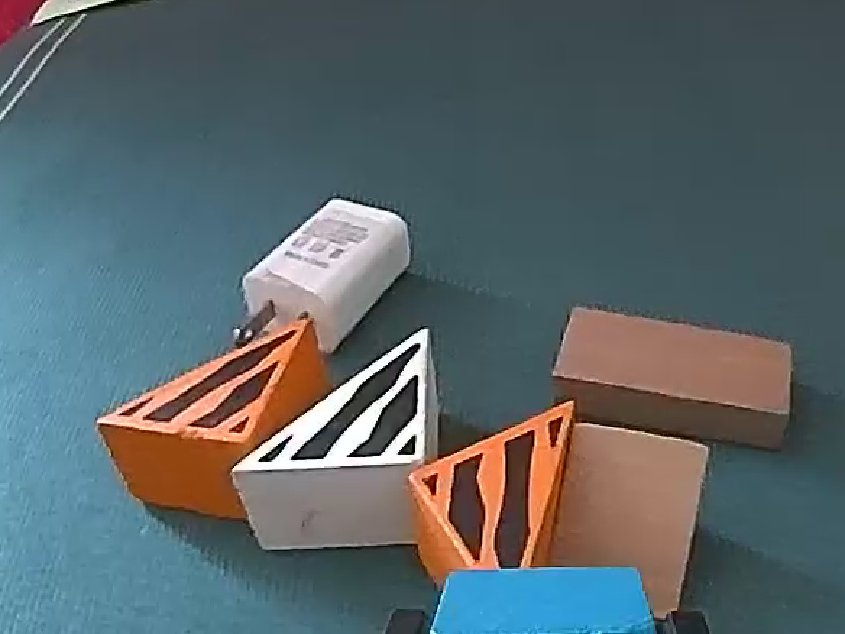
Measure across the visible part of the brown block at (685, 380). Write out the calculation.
Actual size ≈ 5.8 cm
Edges: (557, 359), (789, 398)
Size in the image = √((789 − 557)² + (398 − 359)²) = 235 px
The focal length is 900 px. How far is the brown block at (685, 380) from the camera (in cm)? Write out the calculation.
Depth = focal length × actual size / size in the image = 900 × 5.8 / 235 = 22.2 cm
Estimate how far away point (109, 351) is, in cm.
24.3
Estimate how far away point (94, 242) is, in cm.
28.1
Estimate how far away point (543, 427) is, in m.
0.185
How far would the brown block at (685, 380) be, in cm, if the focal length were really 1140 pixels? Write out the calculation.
Depth = focal length × actual size / size in the image = 1140 × 5.8 / 235 = 28.1 cm
